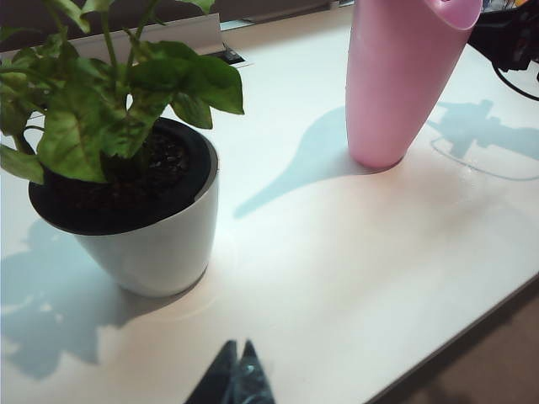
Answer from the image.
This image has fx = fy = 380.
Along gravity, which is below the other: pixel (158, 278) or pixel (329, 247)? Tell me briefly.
It's pixel (329, 247).
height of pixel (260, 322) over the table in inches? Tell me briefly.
Its height is 0.0 in.
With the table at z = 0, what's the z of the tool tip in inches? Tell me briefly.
The tips are 9.1 in up.
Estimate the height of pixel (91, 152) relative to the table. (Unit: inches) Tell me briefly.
It's 8.2 in up.
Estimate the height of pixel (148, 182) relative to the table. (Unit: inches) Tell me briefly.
Its height is 4.9 in.
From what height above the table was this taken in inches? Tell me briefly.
The camera is at 12.8 in.
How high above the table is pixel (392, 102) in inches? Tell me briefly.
Its height is 4.6 in.
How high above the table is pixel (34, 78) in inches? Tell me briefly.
It's 8.6 in up.
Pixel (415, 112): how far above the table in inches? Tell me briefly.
Its height is 4.0 in.
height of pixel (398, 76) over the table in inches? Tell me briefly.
It's 5.9 in up.
